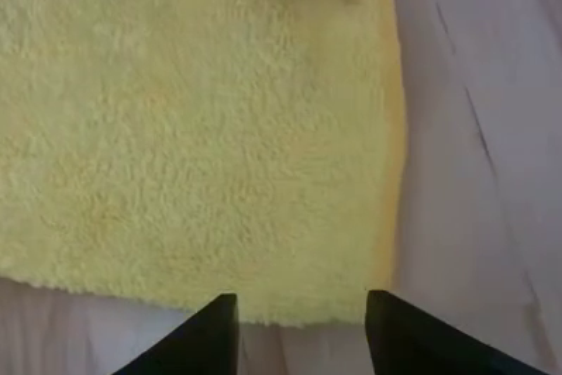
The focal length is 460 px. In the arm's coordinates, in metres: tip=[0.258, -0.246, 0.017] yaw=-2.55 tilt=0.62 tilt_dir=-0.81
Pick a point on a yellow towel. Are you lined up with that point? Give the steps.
Yellow towel: at (104, 134)
Going straight down, the gripper lands at: (302, 320)
Gap right in the image ≈ -0.060 m
Gap up in the image ≈ 0.057 m
Image right, in the arm's axes = (cos(yaw), sin(yaw)) = (cos(-2.55), sin(-2.55)) = (-0.830, -0.558)
Image up, in the arm's axes = (-sin(yaw), cos(yaw)) = (0.558, -0.830)
Move = gap right × image right + gap up × image up = -0.060 × (-0.830, -0.558) + 0.057 × (0.558, -0.830) = (0.082, -0.014) m
Target = tip + move = (0.258, -0.246) + (0.082, -0.014) = (0.340, -0.260) m
Length of the move = √(0.082² + (-0.014)²) = 0.083 m
Lined up (within 0.02 m)? 0.083 ≥ 0.02, so no
